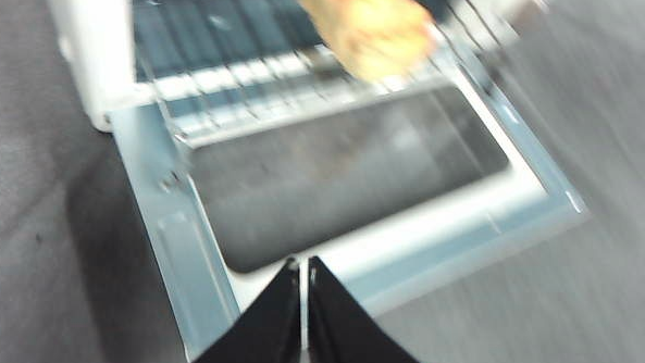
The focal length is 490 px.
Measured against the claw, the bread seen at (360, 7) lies right.
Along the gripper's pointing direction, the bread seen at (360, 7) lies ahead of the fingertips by 18.5 centimeters.
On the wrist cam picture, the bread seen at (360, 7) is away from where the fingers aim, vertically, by 5.1 centimeters up.
